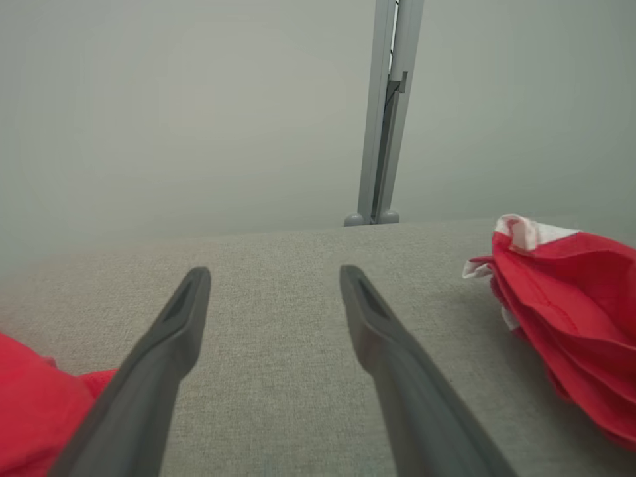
Of the two, the surface at (x=570, y=199) and the surface at (x=516, y=42), which one is farther back? Return JSON. -> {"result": "surface at (x=570, y=199)"}
Camera-to-surface at (x=543, y=73) range in mm? Return JSON. -> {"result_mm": 605}
Compute the depth of the surface at (x=392, y=84) in camera coordinates. Give it in mm. Return JSON. -> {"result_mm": 595}
Give the depth of the surface at (x=487, y=409) relative to the camera. Give it in mm. Return JSON. -> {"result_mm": 193}
Length of the straight line joining the surface at (x=350, y=208) and the surface at (x=392, y=84) in mm? Return JSON. -> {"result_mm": 239}
What depth does the camera see the surface at (x=350, y=208) at in mm? Return JSON. -> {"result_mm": 697}
